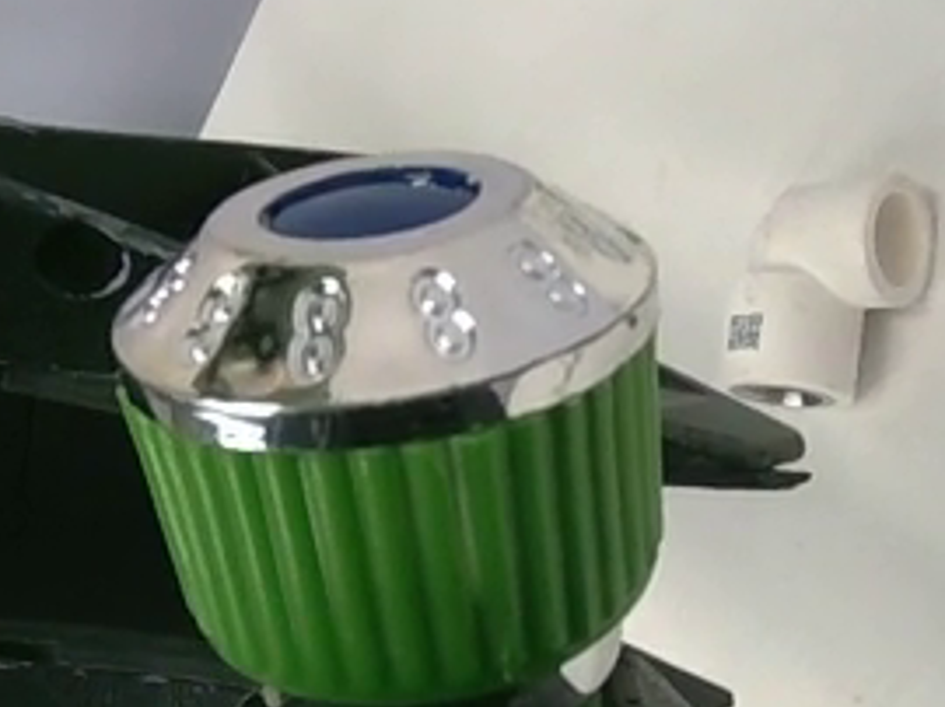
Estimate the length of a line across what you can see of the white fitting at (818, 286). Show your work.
True size ≈ 3.7 cm
Endpoints: (749, 262), (885, 310)
Apparent size = √((885 - 749)² + (310 - 262)²) = 144 px
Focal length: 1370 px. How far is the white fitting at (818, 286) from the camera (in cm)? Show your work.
Depth = focal length · true size / apparent size = 1370 · 3.7 / 144 = 35.2 cm
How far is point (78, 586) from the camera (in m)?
0.162
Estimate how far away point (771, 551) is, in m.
0.383
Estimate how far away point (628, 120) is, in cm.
45.4
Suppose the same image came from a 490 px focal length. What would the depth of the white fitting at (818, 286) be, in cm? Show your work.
Depth = focal length · true size / apparent size = 490 · 3.7 / 144 = 12.6 cm
